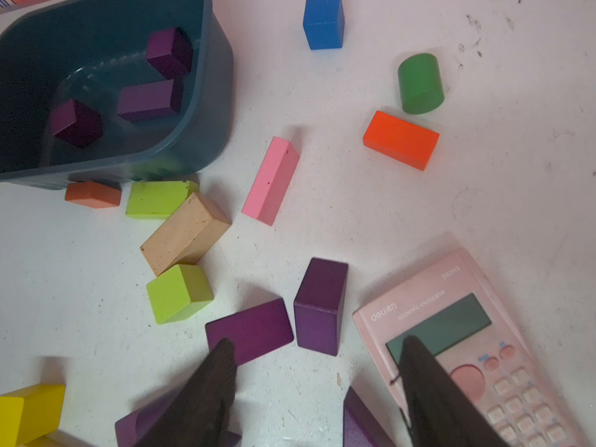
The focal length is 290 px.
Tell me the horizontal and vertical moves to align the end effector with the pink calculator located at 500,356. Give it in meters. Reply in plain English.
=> Needs 0.106 meters to the right and 0.070 meters down to point at the pink calculator located at 500,356.
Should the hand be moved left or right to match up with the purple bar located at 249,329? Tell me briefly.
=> For the purple bar located at 249,329, it's left.
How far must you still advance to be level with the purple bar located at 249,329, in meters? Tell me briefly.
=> I'd say 0.075 meters.
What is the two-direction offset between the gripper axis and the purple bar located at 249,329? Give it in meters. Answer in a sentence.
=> The gripper should go 0.046 meters to the left and 0.081 meters down.
